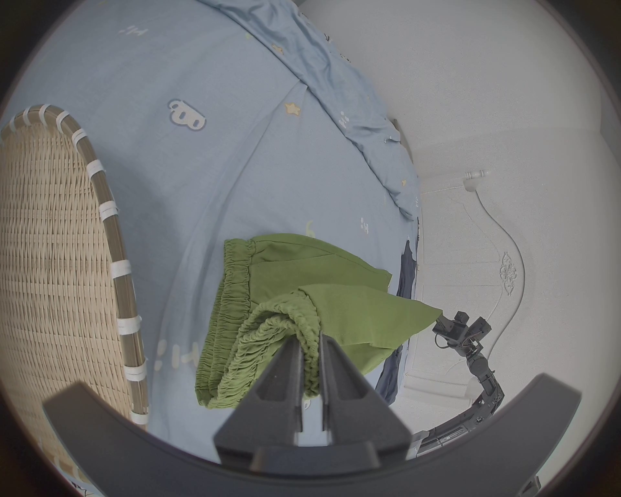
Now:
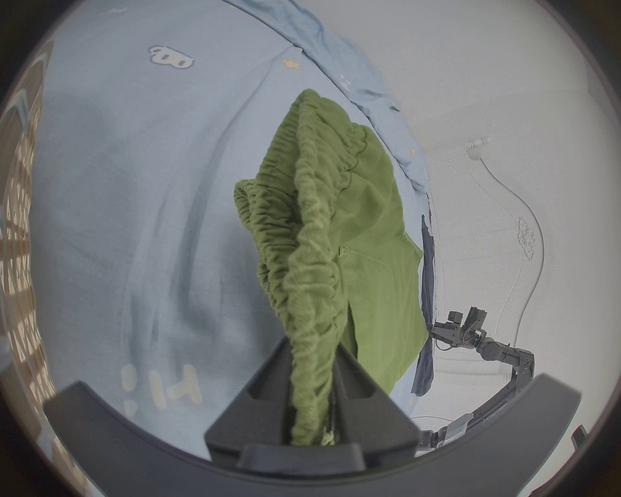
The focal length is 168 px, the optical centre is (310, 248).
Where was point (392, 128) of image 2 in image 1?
[385, 161]
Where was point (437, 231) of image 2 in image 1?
[422, 255]
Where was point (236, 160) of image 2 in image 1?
[235, 217]
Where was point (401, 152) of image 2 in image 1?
[391, 184]
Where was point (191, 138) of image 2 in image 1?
[205, 203]
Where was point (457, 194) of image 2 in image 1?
[447, 223]
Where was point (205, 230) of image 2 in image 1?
[213, 266]
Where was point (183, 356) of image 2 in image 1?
[194, 337]
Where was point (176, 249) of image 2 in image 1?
[196, 278]
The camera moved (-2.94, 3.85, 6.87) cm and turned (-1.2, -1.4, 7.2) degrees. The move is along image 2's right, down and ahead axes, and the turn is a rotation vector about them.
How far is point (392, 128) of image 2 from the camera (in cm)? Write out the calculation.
In image 1: (385, 161)
Lens distortion: too large to triangulate
Depth by eye ≈ 41.5 cm
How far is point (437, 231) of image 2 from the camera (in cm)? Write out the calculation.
In image 1: (422, 255)
Lens distortion: too large to triangulate
Depth by eye ≈ 86.3 cm
